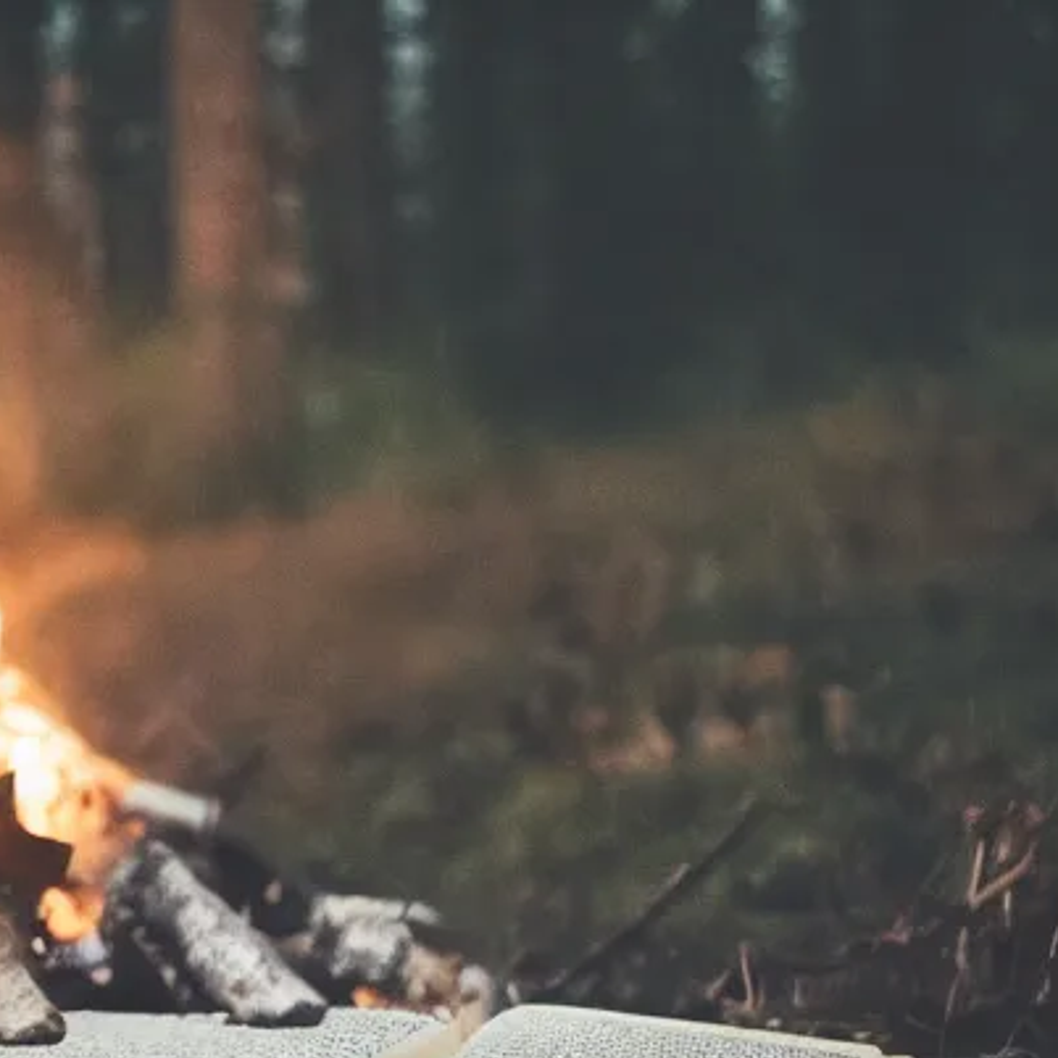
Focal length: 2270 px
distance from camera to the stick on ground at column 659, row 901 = 46.9 in.
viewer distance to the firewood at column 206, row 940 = 44.7 in.
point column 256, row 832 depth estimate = 49.6 in.
